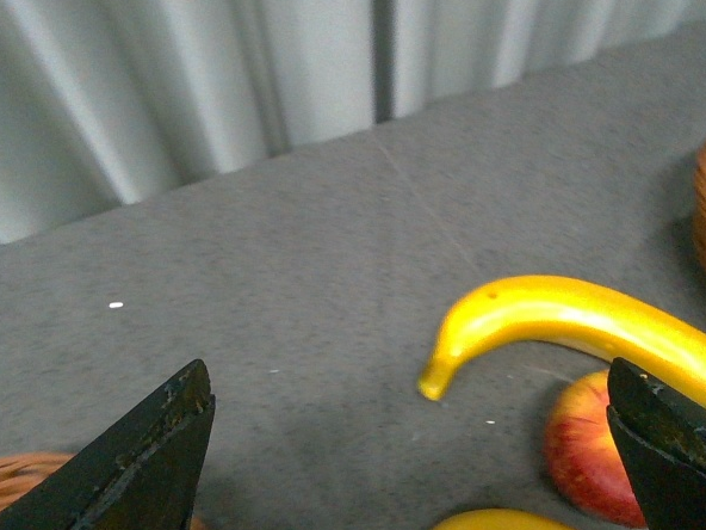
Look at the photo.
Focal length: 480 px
Between pixel [520, 318] and the loose apple at pixel [592, 449], the object deeper in the scene is pixel [520, 318].
The distance from the loose apple at pixel [592, 449] to pixel [354, 270] is 7.7 inches.
From the camera's viewpoint, the closer of pixel [354, 270] and pixel [179, 136] is pixel [354, 270].
Measured from the camera, pixel [673, 239] is 14.1 inches away.
Measured point to point, pixel [179, 136] and pixel [520, 318] are 12.8 inches apart.
In this image, the depth of pixel [357, 110] is roughly 17.8 inches.
Of pixel [545, 390] and pixel [530, 155], the lower depth value goes to pixel [545, 390].
